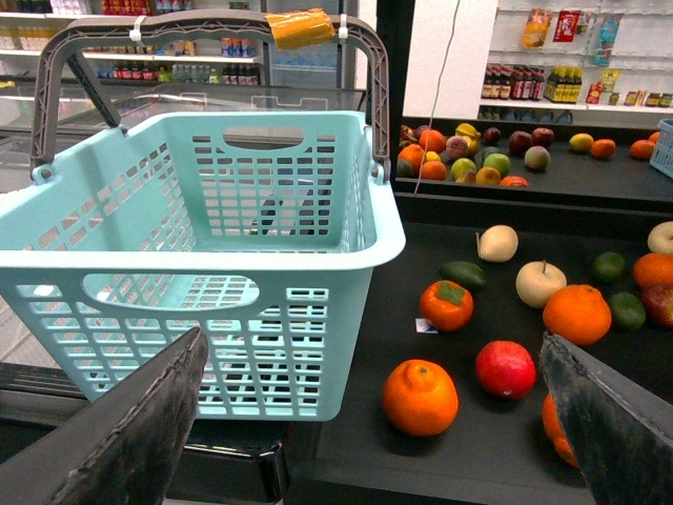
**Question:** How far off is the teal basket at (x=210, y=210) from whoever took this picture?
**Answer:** 56.8 cm

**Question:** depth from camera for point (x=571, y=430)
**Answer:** 8.9 cm

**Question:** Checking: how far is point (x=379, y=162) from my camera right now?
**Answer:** 31.6 cm

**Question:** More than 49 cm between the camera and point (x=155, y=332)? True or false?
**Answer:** false

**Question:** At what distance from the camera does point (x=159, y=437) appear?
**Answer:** 7.9 cm

